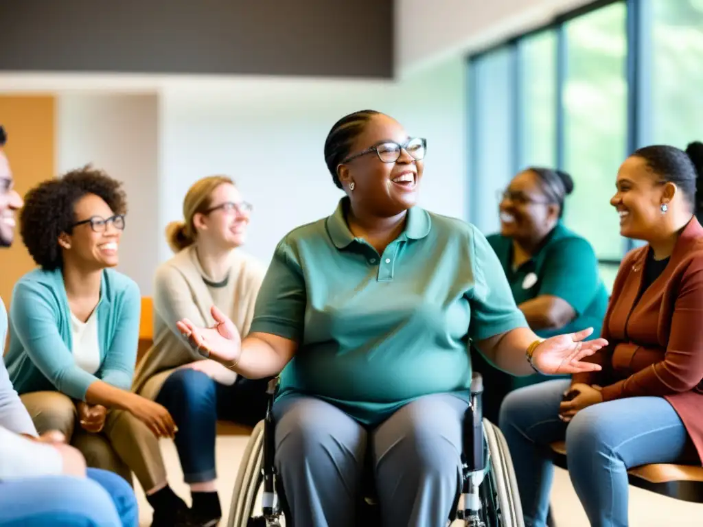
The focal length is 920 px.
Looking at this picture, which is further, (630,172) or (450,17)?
(450,17)

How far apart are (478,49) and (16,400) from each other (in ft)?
19.7

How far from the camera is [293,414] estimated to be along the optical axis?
197cm

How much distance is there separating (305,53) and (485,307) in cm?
536

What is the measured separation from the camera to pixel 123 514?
5.66ft

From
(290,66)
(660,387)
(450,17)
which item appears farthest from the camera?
(290,66)

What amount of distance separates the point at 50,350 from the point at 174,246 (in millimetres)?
919

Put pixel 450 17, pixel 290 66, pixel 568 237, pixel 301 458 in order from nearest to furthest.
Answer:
1. pixel 301 458
2. pixel 568 237
3. pixel 450 17
4. pixel 290 66

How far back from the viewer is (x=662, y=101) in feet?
15.8

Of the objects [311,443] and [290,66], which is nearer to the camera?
[311,443]

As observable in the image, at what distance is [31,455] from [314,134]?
6.31 m

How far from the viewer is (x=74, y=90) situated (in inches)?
282

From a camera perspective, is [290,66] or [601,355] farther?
[290,66]

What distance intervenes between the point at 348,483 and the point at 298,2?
5822 mm

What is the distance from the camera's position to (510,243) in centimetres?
336

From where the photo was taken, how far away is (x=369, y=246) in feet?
7.03

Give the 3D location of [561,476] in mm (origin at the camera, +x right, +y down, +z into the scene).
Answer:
(882, 897, 3879)

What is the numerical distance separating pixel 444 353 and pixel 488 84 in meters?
5.62

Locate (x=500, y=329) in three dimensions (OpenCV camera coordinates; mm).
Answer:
(347, 153, 2150)

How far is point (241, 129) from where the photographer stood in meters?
7.57

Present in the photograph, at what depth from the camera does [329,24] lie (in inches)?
284

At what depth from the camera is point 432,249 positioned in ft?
7.06

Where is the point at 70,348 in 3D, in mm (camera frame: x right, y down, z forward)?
(-805, 243, 2639)
